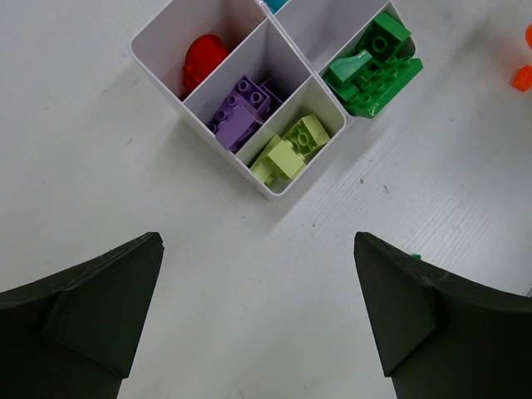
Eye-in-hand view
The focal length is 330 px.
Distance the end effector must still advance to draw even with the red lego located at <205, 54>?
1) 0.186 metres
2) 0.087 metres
1)

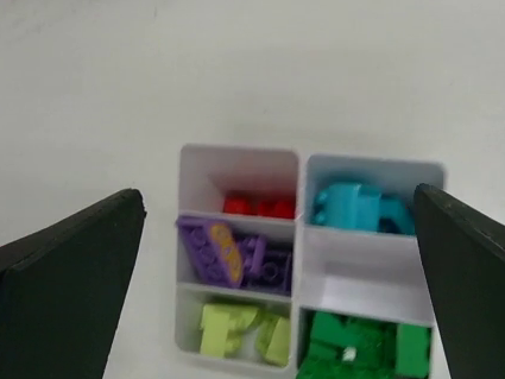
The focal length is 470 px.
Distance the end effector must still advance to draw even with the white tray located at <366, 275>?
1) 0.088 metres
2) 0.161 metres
1)

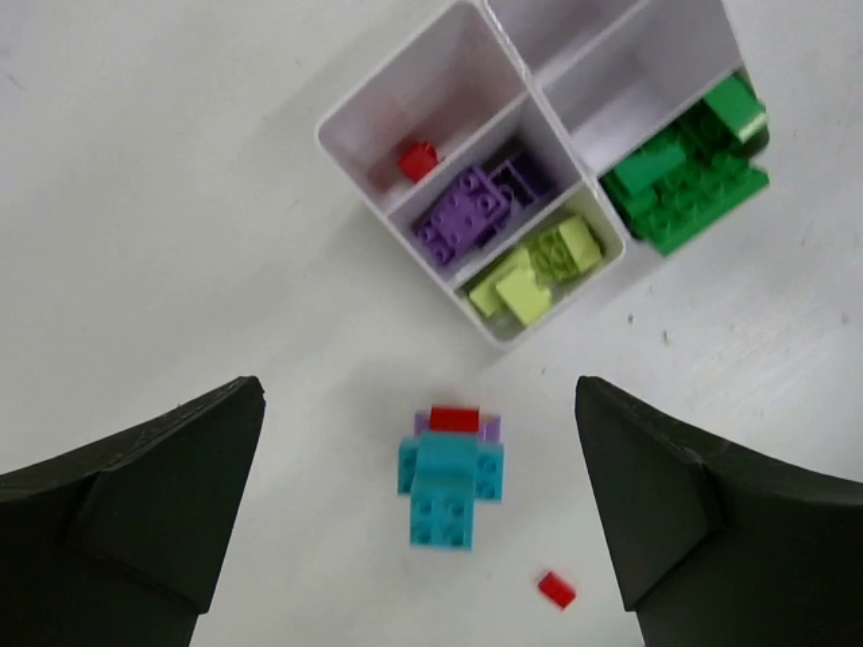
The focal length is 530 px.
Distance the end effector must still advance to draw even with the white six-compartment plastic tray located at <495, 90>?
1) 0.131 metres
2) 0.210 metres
2)

